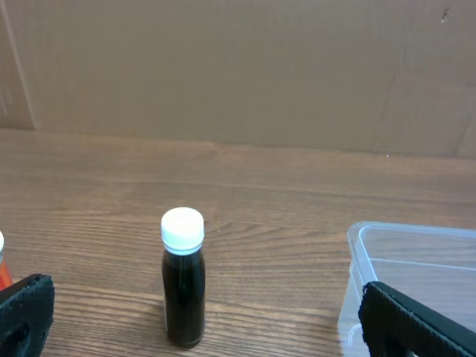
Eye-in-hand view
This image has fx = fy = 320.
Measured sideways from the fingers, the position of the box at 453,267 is 19.2 centimetres right.
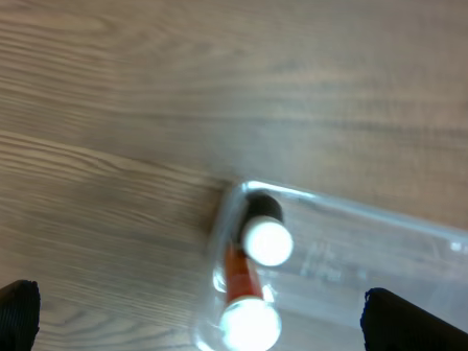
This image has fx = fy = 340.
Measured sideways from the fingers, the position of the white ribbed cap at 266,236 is 4.4 centimetres right.
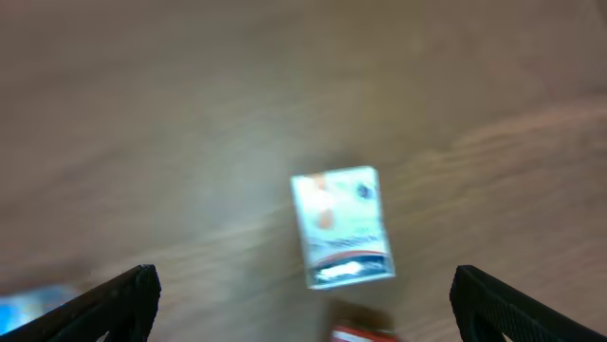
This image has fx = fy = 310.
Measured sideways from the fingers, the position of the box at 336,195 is 3.4 centimetres right.
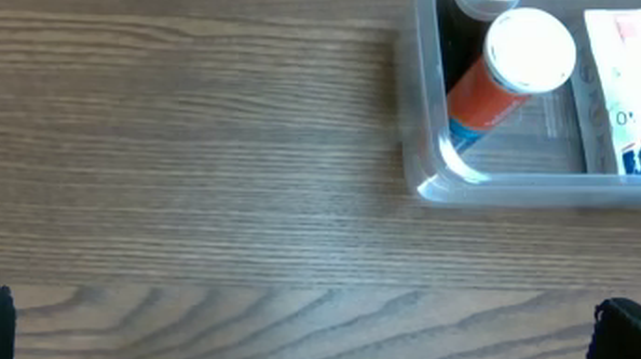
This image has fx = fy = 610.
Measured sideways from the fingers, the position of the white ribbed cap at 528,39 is 8.6 centimetres right.
